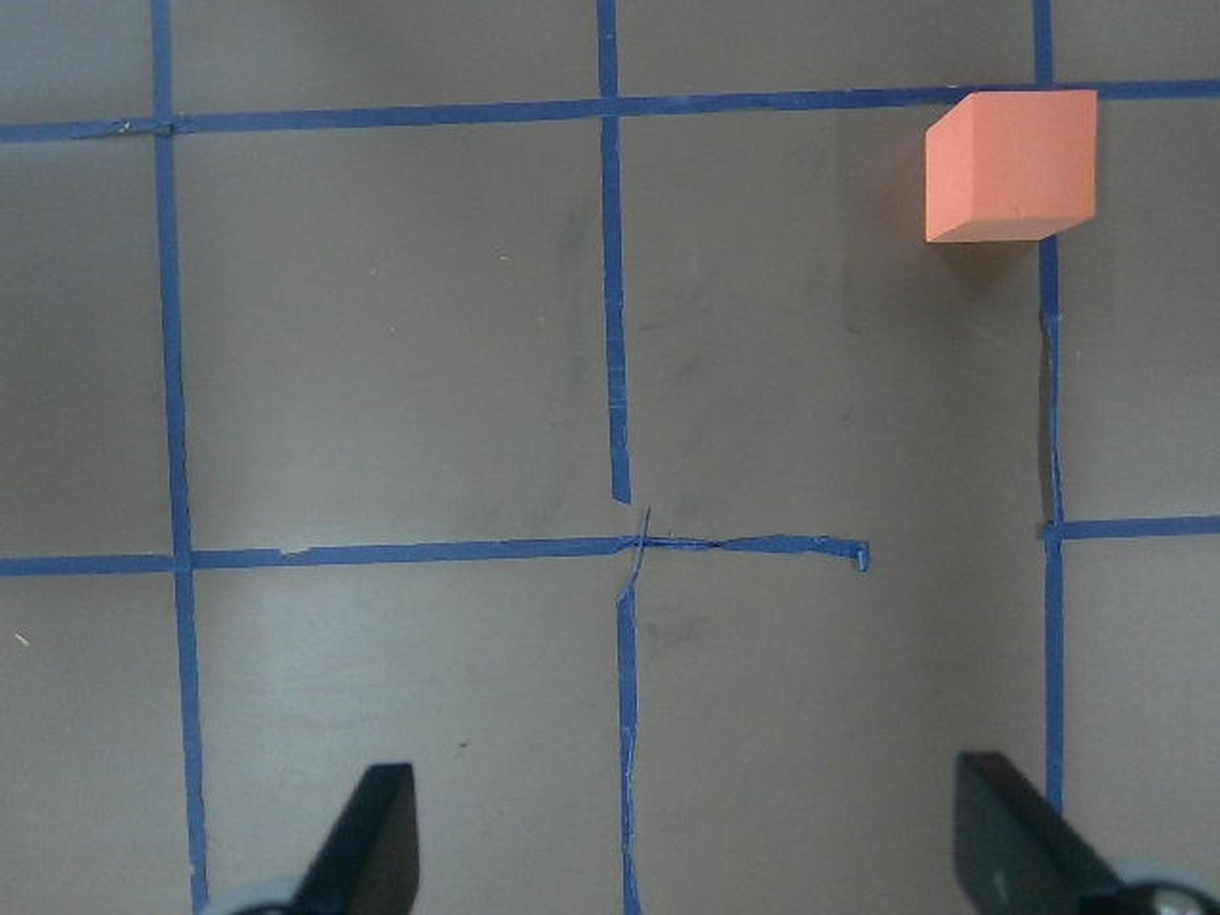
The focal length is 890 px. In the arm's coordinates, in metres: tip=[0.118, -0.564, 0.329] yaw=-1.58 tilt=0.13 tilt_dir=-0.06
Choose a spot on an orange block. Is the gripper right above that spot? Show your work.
Orange block: at (1011, 153)
Spot straight below the gripper: (638, 577)
Gap right in the image ≈ 0.181 m
Gap up in the image ≈ 0.208 m
Image right, in the arm's axes = (cos(yaw), sin(yaw)) = (cos(-1.58), sin(-1.58)) = (-0.009, -1.000)
Image up, in the arm's axes = (-sin(yaw), cos(yaw)) = (1.000, -0.009)
Move = gap right × image right + gap up × image up = 0.181 × (-0.009, -1.000) + 0.208 × (1.000, -0.009) = (0.206, -0.183) m
Goal = tip + move = (0.118, -0.564) + (0.206, -0.183) = (0.324, -0.747) m
Length of the move = √(0.206² + (-0.183)²) = 0.276 m
Lined up (within 0.02 m)? 0.276 ≥ 0.02, so no
